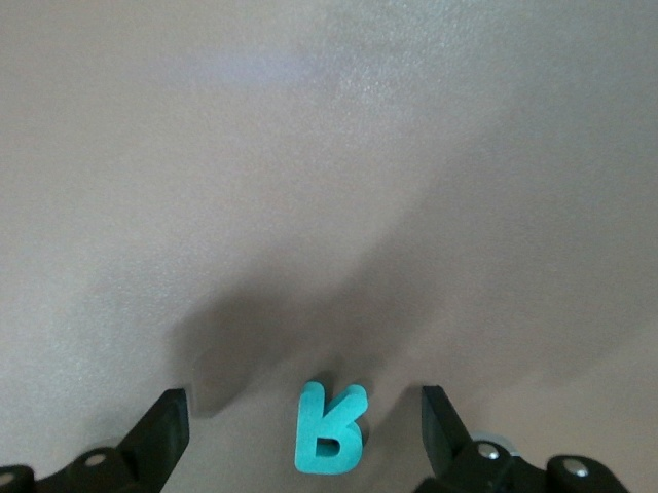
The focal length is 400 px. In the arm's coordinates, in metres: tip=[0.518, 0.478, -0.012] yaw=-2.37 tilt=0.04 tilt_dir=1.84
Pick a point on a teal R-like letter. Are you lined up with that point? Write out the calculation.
Teal R-like letter: pixel (330, 444)
Going straight down, the gripper lands at: (305, 392)
Error right in the image ~ 0.010 m
Error up in the image ~ -0.015 m
Image right, in the arm's axes = (cos(yaw), sin(yaw)) = (cos(-2.37), sin(-2.37)) = (-0.717, -0.697)
Image up, in the arm's axes = (-sin(yaw), cos(yaw)) = (0.697, -0.717)
Move = error right * image right + error up * image up = 0.010 * (-0.717, -0.697) + (-0.015) * (0.697, -0.717) = (-0.018, 0.004) m
Target = tip + move = (0.518, 0.478) + (-0.018, 0.004) = (0.500, 0.482) m
Length of the move = sqrt((-0.018)**2 + 0.004**2) = 0.018 m
Lined up (within 0.02 m)? 0.018 < 0.02, so yes
